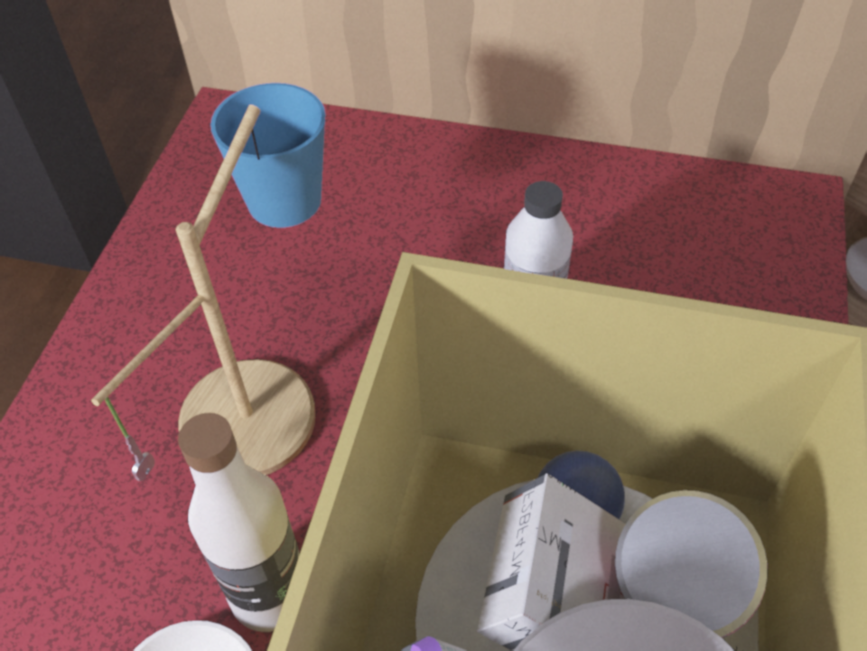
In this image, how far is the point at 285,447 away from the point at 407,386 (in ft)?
0.484

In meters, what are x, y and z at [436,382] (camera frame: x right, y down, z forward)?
(0.002, 0.044, 0.723)

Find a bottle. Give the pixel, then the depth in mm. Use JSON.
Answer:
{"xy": [238, 523], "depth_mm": 573}

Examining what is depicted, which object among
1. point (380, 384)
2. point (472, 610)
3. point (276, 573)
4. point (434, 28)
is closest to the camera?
point (380, 384)

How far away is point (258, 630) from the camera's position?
69.4cm

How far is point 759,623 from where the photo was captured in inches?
27.07

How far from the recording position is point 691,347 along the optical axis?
0.619m

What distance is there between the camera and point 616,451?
0.741 m

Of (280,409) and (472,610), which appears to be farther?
(280,409)

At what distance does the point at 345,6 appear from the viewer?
37.41 inches

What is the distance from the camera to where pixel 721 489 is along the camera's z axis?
29.50 inches

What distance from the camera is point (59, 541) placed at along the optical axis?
741 millimetres

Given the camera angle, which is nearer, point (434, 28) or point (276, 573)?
point (276, 573)

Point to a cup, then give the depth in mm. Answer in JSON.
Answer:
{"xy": [276, 130], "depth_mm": 751}

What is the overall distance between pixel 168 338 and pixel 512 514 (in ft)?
1.358

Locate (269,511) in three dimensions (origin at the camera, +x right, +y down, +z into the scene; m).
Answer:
(-0.103, 0.116, 0.588)

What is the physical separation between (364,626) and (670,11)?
1.987 feet

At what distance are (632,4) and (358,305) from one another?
378 millimetres

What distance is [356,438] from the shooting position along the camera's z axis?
54.3 centimetres
